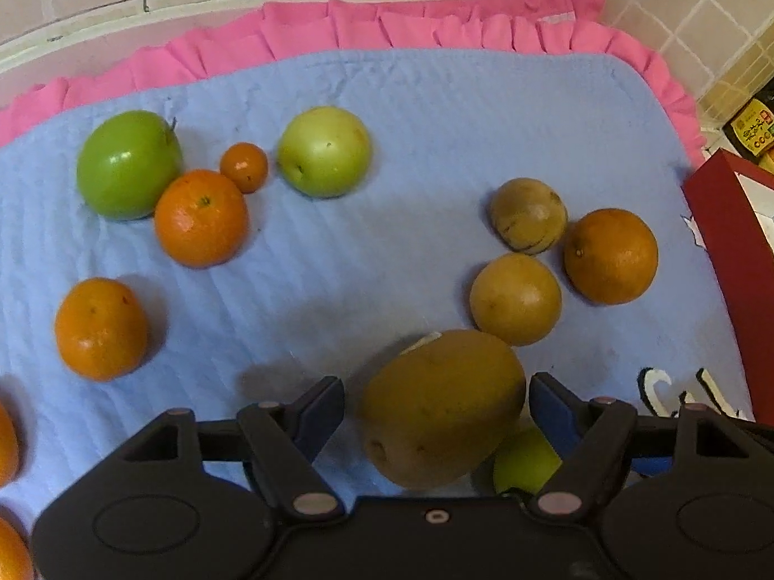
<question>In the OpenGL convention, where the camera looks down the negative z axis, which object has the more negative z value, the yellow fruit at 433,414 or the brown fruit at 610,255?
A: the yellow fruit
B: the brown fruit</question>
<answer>B</answer>
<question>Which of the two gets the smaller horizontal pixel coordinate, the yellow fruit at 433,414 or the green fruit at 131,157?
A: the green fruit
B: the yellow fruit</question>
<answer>A</answer>
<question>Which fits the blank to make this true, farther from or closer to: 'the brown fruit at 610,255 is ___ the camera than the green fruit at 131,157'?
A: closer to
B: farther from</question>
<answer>B</answer>
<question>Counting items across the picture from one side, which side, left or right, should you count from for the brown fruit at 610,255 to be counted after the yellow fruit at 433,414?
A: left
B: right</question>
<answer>A</answer>
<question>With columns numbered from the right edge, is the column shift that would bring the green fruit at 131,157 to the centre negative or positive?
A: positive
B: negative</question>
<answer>B</answer>
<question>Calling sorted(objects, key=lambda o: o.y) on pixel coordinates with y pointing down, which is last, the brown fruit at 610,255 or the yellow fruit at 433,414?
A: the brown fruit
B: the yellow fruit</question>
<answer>B</answer>
